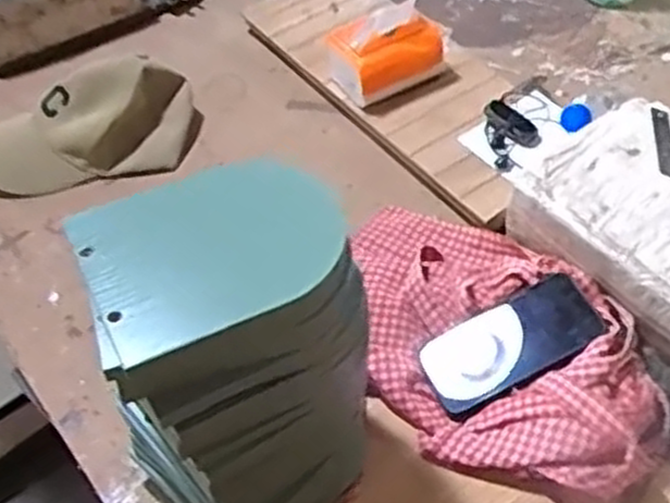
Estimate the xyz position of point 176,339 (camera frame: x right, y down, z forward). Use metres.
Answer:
(-0.096, 0.053, 0.512)

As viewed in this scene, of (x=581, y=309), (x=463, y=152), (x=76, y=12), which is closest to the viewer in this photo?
(x=581, y=309)

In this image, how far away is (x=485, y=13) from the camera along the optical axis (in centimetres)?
122.4

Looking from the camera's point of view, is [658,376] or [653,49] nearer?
[658,376]

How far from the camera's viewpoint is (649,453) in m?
0.695

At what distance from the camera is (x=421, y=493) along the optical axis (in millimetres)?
724

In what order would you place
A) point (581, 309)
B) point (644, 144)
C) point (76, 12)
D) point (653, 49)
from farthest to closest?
point (76, 12) > point (653, 49) > point (644, 144) > point (581, 309)

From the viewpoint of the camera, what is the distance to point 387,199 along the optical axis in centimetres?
100.9

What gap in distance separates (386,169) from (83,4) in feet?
1.769

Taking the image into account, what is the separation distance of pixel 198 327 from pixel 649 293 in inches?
17.09

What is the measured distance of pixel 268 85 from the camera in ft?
3.885

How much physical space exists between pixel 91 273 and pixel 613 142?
1.820ft

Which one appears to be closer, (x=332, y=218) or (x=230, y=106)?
(x=332, y=218)

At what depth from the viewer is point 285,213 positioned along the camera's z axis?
57.2cm

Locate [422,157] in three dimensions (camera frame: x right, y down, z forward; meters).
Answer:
(0.104, -0.112, 0.994)

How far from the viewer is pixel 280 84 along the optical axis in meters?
1.159

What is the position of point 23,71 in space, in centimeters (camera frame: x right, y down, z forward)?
(-46.5, -26.8, 125.4)

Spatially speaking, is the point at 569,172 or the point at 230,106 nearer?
the point at 569,172

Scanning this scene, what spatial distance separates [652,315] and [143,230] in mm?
458

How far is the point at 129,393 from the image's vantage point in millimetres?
511

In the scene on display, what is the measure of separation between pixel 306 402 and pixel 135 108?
0.580 metres

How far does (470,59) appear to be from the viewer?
3.700 feet

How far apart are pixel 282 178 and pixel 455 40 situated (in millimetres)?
680
